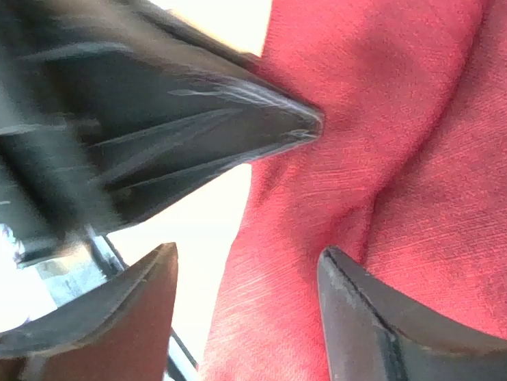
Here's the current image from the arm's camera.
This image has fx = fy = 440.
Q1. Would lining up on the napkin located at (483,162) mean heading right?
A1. yes

